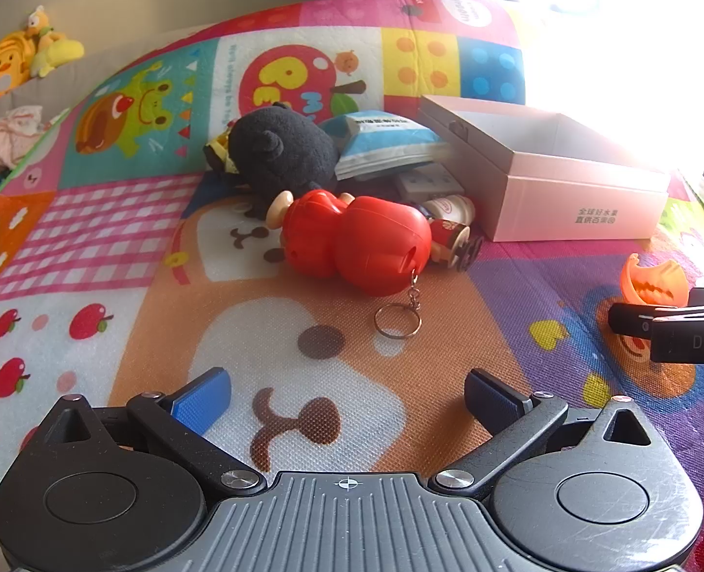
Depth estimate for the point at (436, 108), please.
12.3 inches

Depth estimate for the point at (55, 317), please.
6.9 inches

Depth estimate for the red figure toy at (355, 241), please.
6.9 inches

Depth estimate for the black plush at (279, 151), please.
8.7 inches

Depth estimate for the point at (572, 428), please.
3.2 inches

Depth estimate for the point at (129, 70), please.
13.9 inches

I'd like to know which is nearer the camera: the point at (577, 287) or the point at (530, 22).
the point at (577, 287)

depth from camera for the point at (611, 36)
16.0 inches

